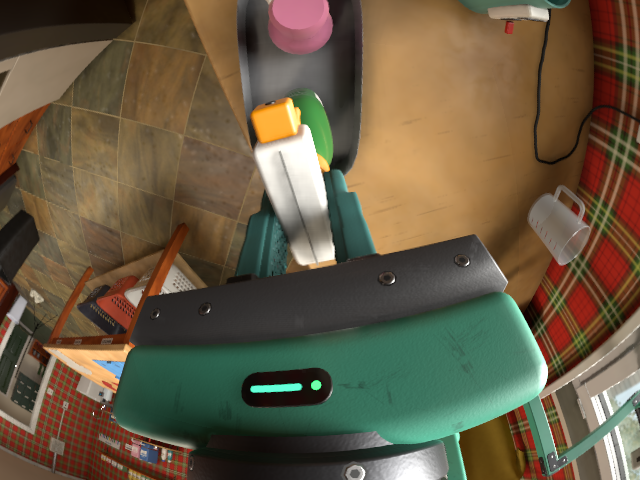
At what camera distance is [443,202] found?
384mm

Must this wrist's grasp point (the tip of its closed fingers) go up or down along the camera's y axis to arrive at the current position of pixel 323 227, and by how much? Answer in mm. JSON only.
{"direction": "down", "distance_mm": 24}

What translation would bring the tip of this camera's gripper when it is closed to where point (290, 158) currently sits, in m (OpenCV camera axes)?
(-0.003, -0.002, -0.056)

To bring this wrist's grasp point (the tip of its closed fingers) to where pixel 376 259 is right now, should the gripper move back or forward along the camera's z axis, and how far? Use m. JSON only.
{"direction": "back", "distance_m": 0.084}

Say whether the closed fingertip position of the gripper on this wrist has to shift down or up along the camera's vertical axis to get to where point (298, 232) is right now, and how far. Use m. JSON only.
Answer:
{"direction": "down", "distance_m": 0.026}

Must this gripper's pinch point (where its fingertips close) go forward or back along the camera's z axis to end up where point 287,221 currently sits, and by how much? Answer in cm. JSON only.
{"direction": "back", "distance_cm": 3.4}

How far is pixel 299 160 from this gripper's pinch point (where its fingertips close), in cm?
5.5

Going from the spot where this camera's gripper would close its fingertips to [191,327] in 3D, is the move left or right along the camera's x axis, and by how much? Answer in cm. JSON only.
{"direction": "left", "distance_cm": 2.7}

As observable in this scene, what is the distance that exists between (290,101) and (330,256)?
8.0 centimetres

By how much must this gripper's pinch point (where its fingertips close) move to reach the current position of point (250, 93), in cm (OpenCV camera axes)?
(-7.4, -14.5, 11.1)

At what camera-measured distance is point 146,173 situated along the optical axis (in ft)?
3.938

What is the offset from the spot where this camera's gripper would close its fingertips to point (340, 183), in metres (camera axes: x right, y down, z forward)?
(0.019, 0.001, -0.023)

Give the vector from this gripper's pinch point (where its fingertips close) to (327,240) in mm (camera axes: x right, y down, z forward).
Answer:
(12, 30, -24)

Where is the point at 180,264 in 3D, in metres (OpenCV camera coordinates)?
(-0.881, 0.155, 1.433)

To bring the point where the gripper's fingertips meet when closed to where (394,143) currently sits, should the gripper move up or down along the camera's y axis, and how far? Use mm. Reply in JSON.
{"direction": "up", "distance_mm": 102}

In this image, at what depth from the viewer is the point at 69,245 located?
4.848 feet

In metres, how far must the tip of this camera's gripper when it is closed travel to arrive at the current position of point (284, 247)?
0.045

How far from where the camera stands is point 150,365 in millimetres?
52

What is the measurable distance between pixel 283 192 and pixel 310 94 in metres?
0.167
